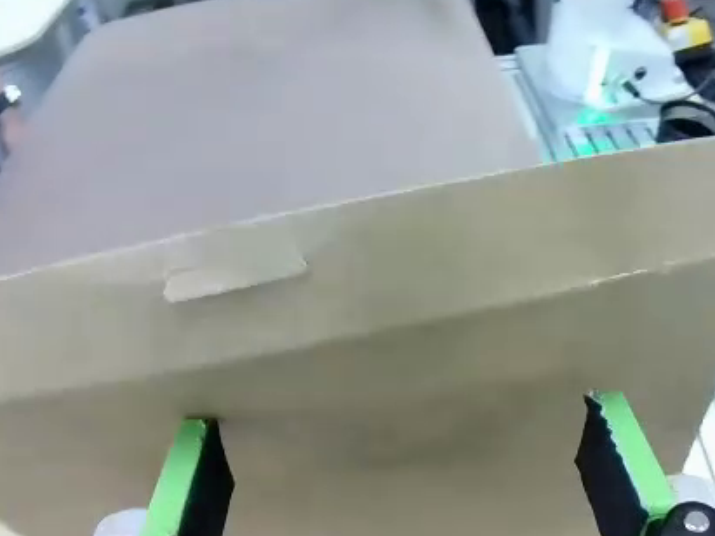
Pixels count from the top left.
Q1. For this image, determine the depth of the spot at pixel (343, 108).
A1. 64.9 centimeters

Q2. Judging by depth only, is the spot at pixel (456, 204) nearer to the viewer than the spot at pixel (314, 470)? (yes/no)
A2. yes

Q3. does the camera sit more than 60 centimeters from the spot at pixel (4, 105)
(yes/no)
A3. yes

Q4. How far would I have to move to get from the spot at pixel (343, 108) to the spot at pixel (566, 448) in a straight line?
A4. 54.6 centimeters

